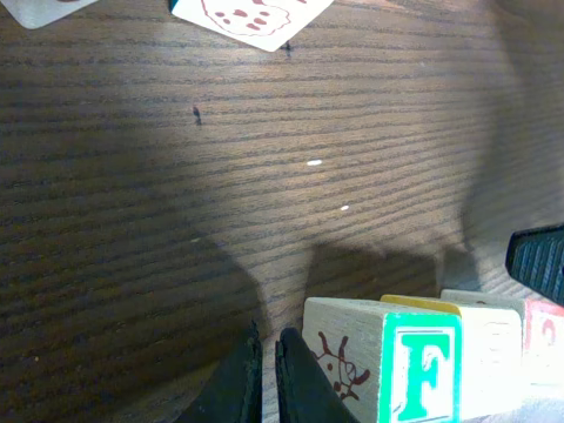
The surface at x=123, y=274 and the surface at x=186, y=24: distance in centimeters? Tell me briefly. Close to 6.6 cm.
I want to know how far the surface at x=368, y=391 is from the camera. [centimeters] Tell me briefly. 8.7 cm, roughly.
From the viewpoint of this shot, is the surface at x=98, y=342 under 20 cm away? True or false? True.
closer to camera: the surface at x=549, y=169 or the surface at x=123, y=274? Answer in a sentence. It's the surface at x=123, y=274.
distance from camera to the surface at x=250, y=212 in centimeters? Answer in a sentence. The depth is 10.6 cm.
